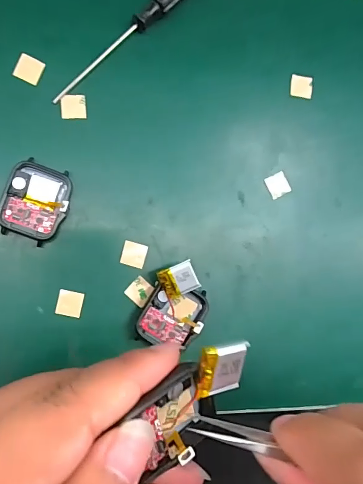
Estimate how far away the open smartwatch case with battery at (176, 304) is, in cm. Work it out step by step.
Opposite edges: (182, 261), (182, 349)
True size ≈ 5.6 cm
Apparent size = 349 − 261 = 88 px
Focal length ≈ 380 px
Distance = focal length × true size / apparent size = 380 × 5.6 / 88 = 24.2 cm
